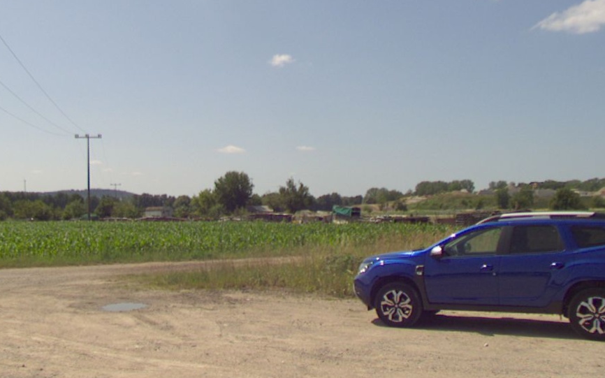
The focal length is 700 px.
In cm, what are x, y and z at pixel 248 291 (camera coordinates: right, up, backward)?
(-119, -215, -1503)

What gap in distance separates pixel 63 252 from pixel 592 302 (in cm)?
2185

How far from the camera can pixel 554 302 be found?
10.1m

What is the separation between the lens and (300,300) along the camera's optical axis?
1416cm

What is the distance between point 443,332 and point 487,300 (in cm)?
77

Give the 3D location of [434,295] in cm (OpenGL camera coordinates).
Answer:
(190, -154, -1067)

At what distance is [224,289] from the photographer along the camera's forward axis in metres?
15.4

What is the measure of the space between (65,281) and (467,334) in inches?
444

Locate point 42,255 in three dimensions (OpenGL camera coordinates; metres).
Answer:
(-8.80, -2.18, -22.59)

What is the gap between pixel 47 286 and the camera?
16.6 metres

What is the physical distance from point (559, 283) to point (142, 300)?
7.87 metres

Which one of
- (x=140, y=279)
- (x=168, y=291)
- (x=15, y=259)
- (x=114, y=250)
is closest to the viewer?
(x=168, y=291)

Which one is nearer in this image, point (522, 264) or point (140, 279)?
point (522, 264)

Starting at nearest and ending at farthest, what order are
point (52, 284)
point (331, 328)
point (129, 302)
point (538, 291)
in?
point (538, 291)
point (331, 328)
point (129, 302)
point (52, 284)

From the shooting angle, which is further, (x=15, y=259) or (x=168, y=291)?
(x=15, y=259)

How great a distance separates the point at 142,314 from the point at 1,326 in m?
2.51

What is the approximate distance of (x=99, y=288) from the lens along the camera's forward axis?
16131 mm

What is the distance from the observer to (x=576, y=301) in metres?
10.1

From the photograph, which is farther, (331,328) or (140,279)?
(140,279)

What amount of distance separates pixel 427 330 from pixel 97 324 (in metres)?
5.14

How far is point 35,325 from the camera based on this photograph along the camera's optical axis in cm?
1038

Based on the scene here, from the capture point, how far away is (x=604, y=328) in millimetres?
9780

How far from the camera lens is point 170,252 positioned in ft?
82.5
